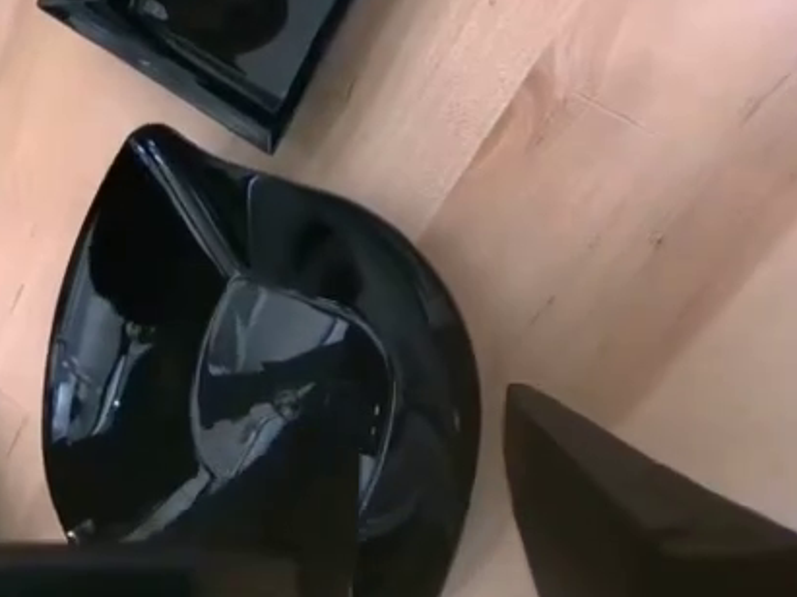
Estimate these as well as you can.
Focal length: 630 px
Fingers up or down in cam image for the small square black plate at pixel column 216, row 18: Up.
the small square black plate depth value: 5 inches.
L/R of the small square black plate w.r.t. gripper: Left.
